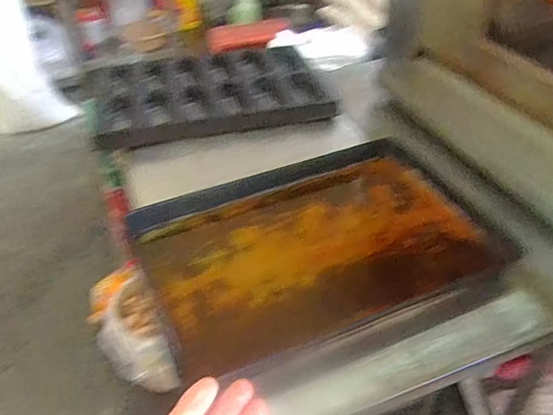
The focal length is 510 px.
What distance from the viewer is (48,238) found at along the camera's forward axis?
206.0cm

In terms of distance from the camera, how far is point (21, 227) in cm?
214.4

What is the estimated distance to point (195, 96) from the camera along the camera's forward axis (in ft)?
4.49

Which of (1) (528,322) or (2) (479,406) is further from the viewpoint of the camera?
(2) (479,406)

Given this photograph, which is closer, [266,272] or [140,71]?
[266,272]

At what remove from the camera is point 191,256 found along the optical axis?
0.91 metres

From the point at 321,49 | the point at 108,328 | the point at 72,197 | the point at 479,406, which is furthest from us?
the point at 72,197

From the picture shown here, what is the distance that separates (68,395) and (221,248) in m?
0.94

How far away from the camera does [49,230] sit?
6.888 ft

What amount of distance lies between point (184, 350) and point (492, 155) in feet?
2.45

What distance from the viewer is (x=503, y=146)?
41.08 inches

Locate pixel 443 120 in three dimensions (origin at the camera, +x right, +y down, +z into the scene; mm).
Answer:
(390, -203, 1197)

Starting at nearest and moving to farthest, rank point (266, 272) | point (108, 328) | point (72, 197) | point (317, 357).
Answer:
1. point (317, 357)
2. point (266, 272)
3. point (108, 328)
4. point (72, 197)

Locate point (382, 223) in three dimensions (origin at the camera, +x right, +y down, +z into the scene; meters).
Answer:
(0.197, 0.030, 0.947)

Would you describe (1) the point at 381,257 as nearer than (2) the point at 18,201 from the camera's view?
Yes

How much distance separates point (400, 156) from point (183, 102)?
0.60m

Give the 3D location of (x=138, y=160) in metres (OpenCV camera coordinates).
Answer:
(-0.304, -0.103, 1.126)

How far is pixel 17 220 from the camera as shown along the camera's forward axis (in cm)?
218.4

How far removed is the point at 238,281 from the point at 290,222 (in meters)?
0.16

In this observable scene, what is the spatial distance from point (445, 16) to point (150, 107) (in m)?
0.77

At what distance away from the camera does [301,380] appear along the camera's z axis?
75.4 centimetres

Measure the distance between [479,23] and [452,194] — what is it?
0.35 m

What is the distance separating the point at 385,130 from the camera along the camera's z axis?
1.28 meters
